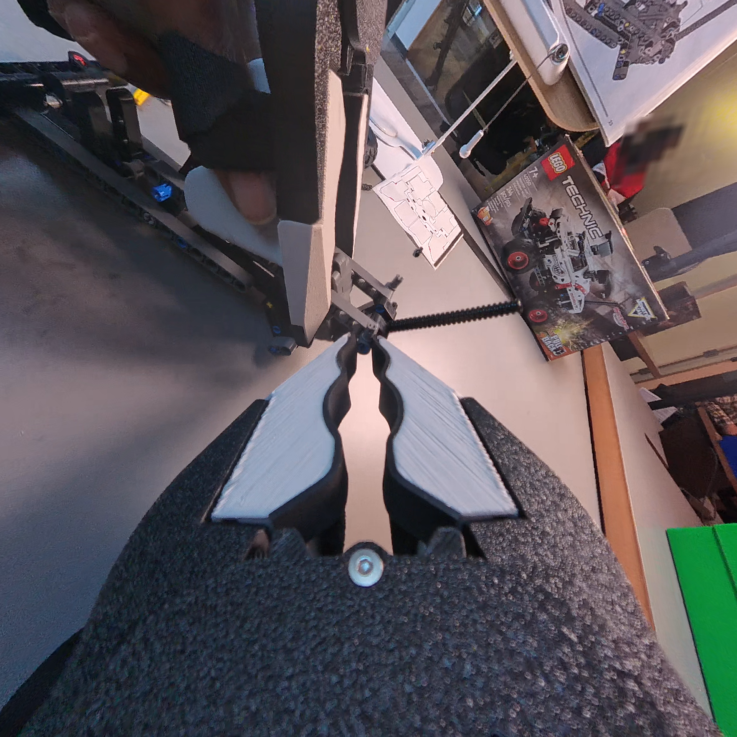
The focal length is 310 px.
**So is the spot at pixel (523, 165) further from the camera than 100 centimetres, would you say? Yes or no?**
Yes

